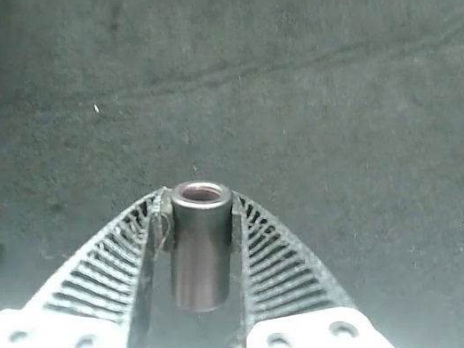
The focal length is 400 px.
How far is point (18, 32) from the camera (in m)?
0.285
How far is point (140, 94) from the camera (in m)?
0.257
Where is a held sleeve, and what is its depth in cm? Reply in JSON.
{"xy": [200, 252], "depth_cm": 12.4}
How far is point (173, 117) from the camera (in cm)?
24.9
